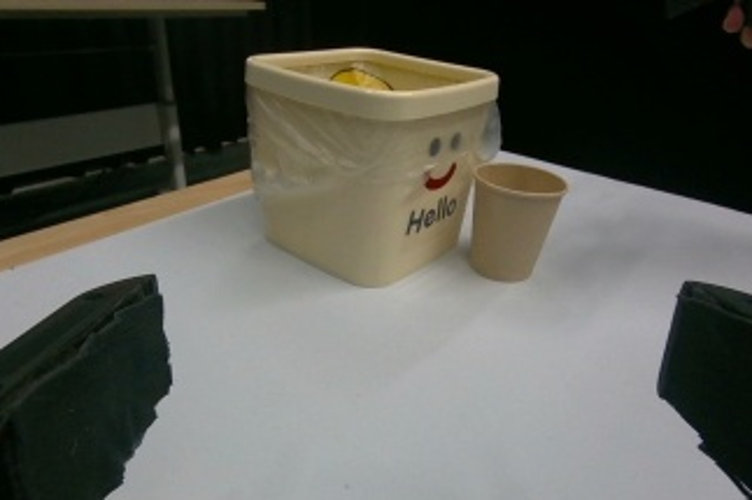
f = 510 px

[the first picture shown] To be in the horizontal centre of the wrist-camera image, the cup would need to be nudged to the left.
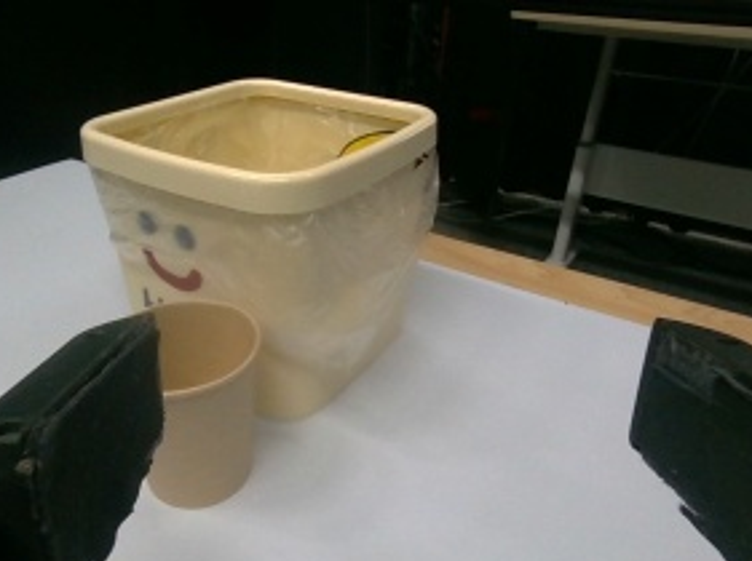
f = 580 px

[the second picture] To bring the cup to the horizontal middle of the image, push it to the right.
